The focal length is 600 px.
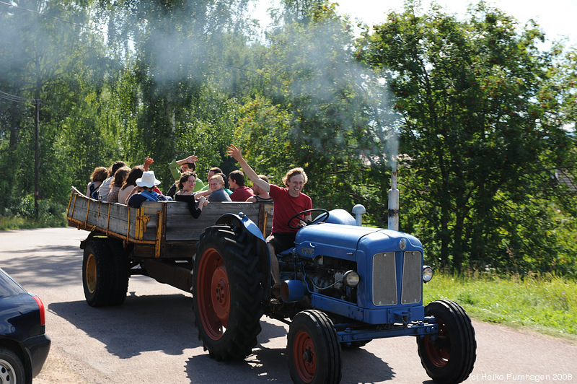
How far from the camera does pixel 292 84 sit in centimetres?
1368

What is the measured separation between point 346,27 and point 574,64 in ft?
15.9

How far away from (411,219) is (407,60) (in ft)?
11.3

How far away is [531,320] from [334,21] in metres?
8.61

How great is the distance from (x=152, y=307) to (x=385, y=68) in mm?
7658

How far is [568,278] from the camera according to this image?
11930mm

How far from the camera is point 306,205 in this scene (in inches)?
249

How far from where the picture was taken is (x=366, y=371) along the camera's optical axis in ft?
18.0

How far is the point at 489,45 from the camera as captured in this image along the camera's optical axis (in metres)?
12.5

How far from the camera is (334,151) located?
13328mm

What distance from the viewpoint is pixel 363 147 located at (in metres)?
13.0

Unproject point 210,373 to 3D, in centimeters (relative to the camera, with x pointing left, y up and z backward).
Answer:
(70, -162, -538)

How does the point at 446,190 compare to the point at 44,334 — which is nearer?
the point at 44,334

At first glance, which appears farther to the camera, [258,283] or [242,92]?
[242,92]

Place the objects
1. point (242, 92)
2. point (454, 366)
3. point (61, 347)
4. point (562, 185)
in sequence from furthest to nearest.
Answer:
point (242, 92), point (562, 185), point (61, 347), point (454, 366)

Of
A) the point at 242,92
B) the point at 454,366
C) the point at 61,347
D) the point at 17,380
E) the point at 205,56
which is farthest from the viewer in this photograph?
the point at 242,92

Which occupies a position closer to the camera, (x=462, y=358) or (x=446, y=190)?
(x=462, y=358)

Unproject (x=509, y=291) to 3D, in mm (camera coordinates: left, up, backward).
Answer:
(-3396, -1523, -9227)

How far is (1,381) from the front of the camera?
404cm

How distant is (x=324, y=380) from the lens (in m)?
4.50

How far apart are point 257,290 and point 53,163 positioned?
3282 centimetres

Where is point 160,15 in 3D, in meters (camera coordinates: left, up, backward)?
(4.94, 6.80, -23.16)

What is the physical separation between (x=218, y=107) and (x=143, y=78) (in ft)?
18.7
